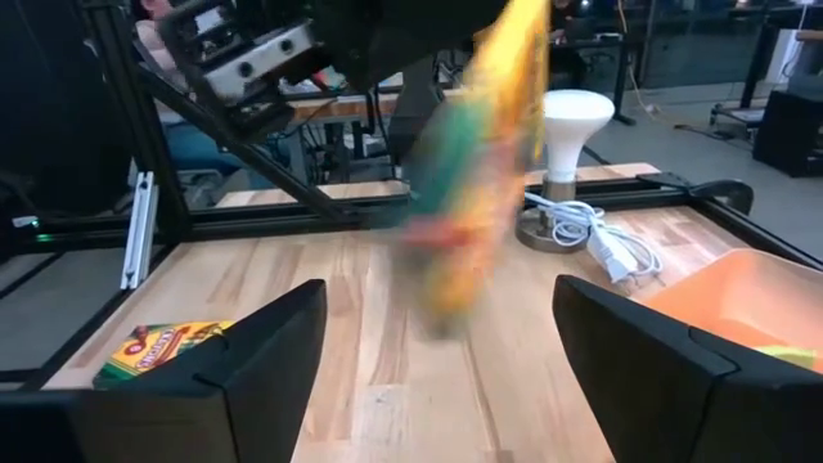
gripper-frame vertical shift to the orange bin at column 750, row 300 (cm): 13 down
